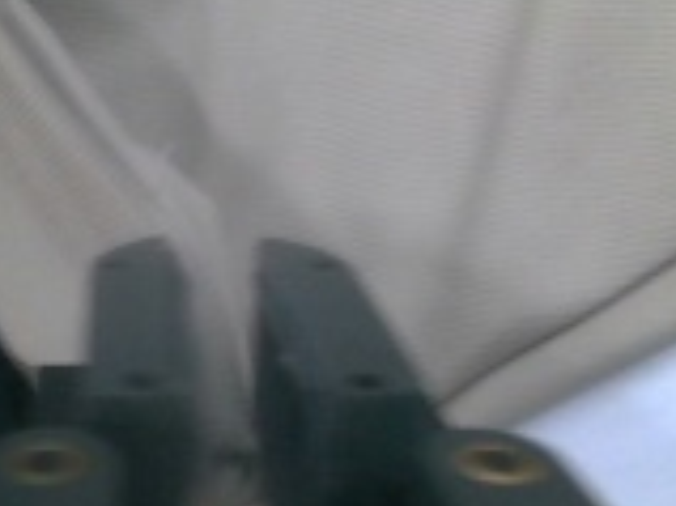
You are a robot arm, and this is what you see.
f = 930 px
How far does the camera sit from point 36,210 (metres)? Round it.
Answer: Point 36,210 sits about 0.11 metres away.
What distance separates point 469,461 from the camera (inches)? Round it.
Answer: 3 inches, roughly.
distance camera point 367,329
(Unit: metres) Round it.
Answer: Maybe 0.08 metres.
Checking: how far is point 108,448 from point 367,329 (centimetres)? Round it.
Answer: I'd say 3 centimetres.
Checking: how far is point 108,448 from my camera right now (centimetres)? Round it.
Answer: Around 7 centimetres.
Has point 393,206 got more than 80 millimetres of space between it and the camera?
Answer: Yes
